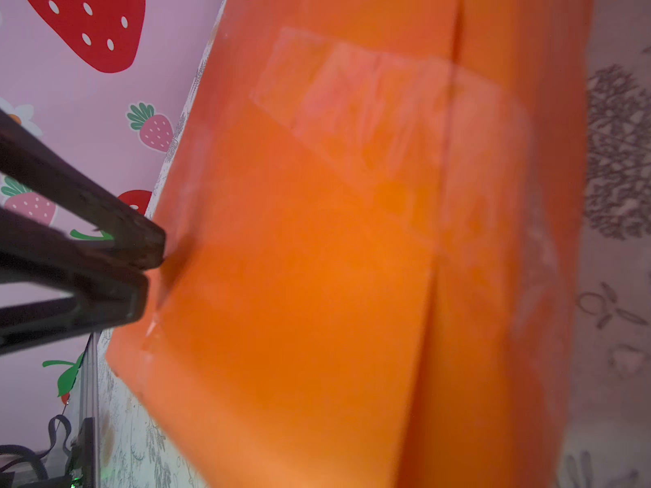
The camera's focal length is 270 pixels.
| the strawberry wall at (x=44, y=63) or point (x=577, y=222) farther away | the strawberry wall at (x=44, y=63) |
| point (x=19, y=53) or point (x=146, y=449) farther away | point (x=19, y=53) |
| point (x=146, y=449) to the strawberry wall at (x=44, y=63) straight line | 550 millimeters |
